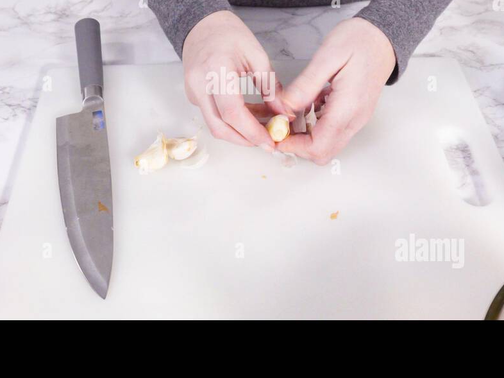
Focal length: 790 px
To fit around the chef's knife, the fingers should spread 5.3 centimetres.
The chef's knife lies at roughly 84.7 centimetres from the camera.
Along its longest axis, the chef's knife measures 29.4 centimetres.
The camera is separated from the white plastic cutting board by 81.6 centimetres.
